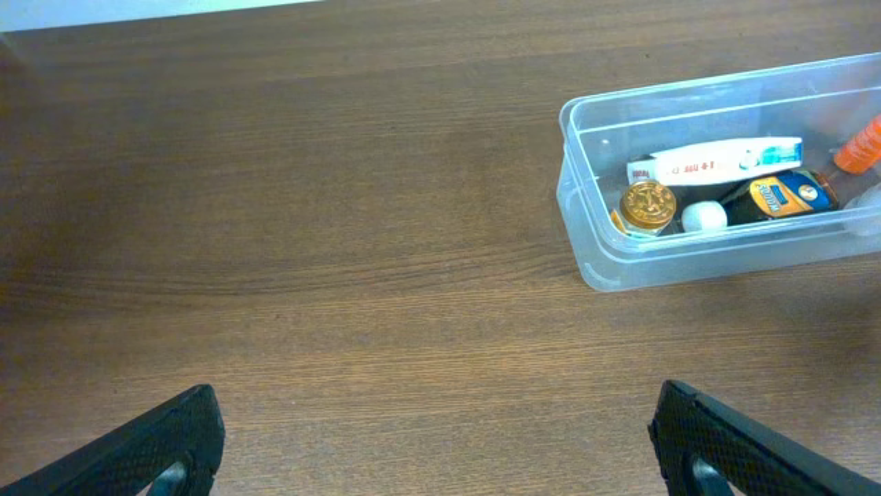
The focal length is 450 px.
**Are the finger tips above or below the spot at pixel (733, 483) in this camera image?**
The finger tips appear above the spot at pixel (733, 483) in the camera image.

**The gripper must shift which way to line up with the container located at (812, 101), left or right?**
The answer is right.

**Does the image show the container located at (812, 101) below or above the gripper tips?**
In the image, the container located at (812, 101) is above the gripper tips.

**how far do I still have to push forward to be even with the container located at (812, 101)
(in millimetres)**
That'd be 317 mm.

